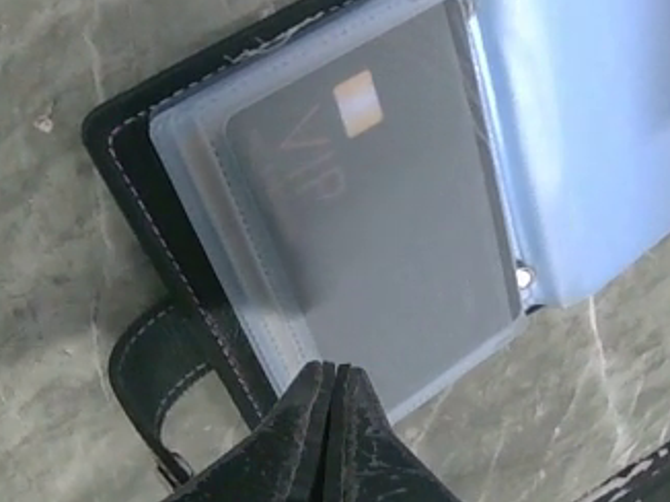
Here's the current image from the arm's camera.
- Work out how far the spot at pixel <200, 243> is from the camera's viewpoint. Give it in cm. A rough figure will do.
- 15 centimetres.
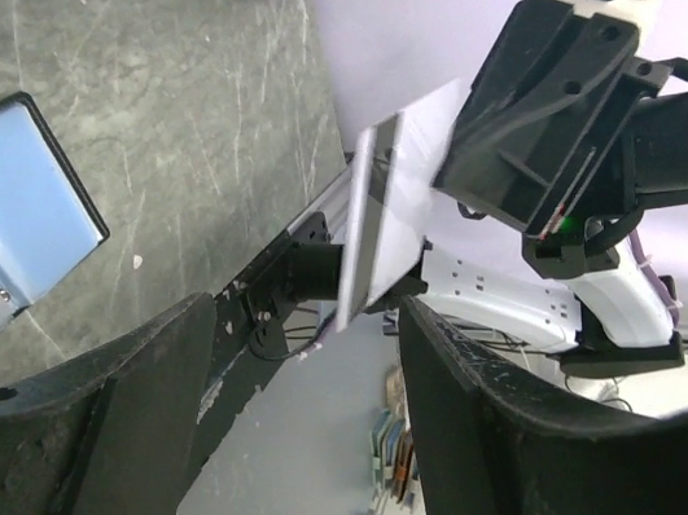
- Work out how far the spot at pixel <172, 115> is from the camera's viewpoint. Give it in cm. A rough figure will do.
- 41 centimetres.
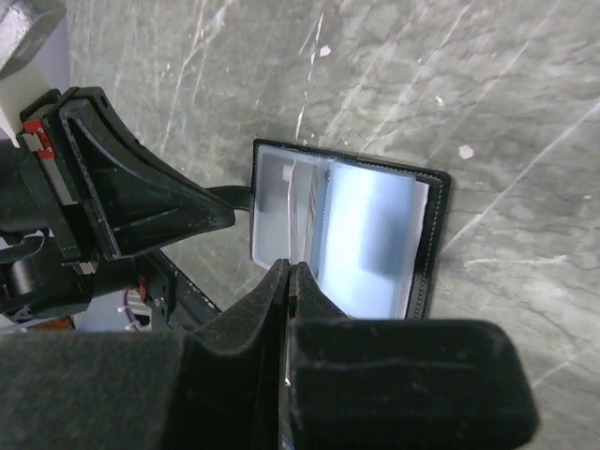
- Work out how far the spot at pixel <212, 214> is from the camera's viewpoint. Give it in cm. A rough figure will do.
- 26 centimetres.
